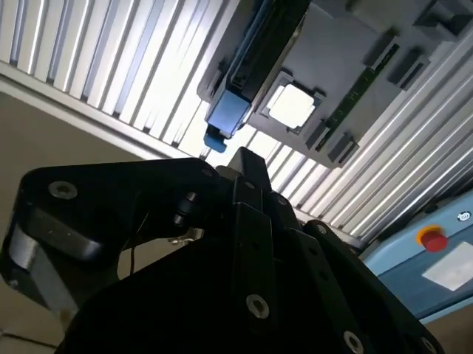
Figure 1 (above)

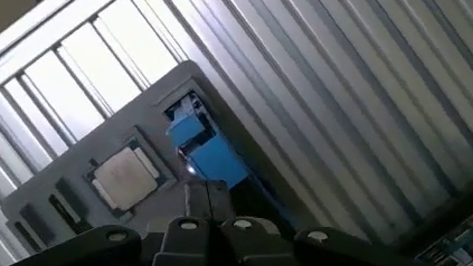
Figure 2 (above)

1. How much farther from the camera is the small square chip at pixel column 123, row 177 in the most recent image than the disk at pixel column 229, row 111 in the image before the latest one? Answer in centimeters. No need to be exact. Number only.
16
